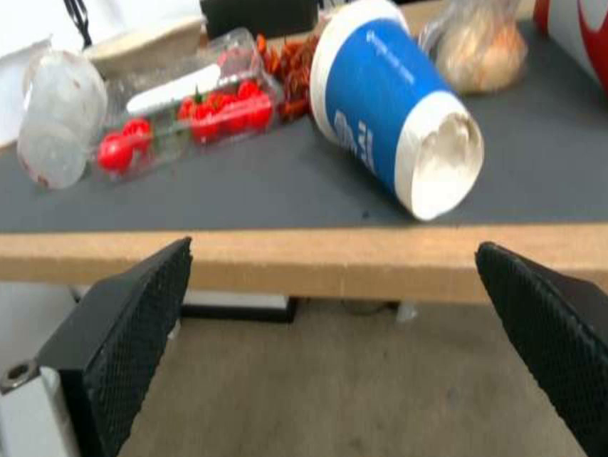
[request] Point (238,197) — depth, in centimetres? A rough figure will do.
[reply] about 28 centimetres
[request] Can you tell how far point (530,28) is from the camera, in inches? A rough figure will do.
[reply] about 17 inches
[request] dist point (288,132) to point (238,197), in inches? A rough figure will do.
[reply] about 4 inches
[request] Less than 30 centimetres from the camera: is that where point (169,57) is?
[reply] no
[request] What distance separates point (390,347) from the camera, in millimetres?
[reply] about 1107 millimetres
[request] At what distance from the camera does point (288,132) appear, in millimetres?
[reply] about 353 millimetres
